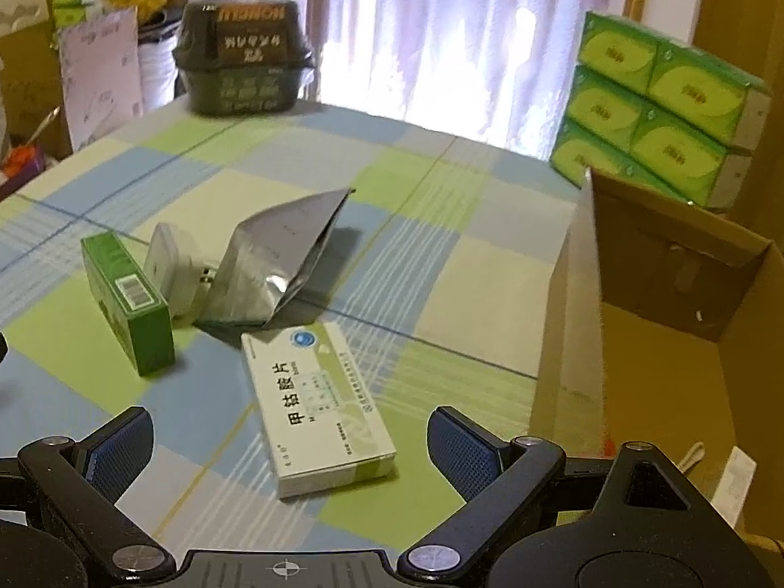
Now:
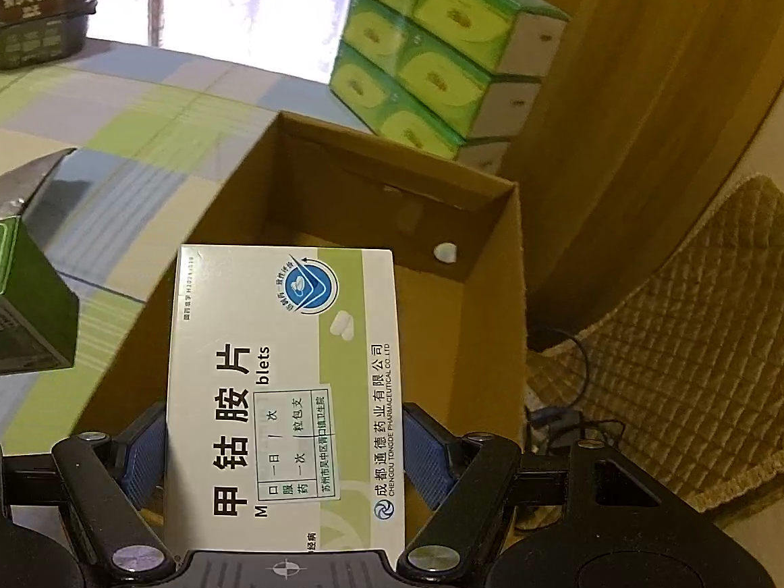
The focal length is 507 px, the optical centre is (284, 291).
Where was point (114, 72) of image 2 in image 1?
[338, 131]
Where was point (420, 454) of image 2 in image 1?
on the gripper
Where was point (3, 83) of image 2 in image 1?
[216, 128]
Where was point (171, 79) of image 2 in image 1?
[401, 143]
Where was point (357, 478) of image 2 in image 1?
out of view
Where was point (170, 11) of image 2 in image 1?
[327, 94]
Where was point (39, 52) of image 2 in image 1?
[253, 101]
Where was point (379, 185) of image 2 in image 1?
[668, 243]
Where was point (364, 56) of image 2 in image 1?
[591, 132]
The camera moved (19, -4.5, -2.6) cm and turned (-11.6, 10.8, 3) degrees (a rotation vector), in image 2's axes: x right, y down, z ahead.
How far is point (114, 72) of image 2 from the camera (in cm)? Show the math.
Match in image 1: (338, 131)
Lens distortion: too large to triangulate
Depth by eye ≈ 67.8 cm
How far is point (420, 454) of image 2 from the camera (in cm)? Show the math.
Match in image 1: it moves with the camera, so can't triangulate
Depth by eye ≈ 11.9 cm
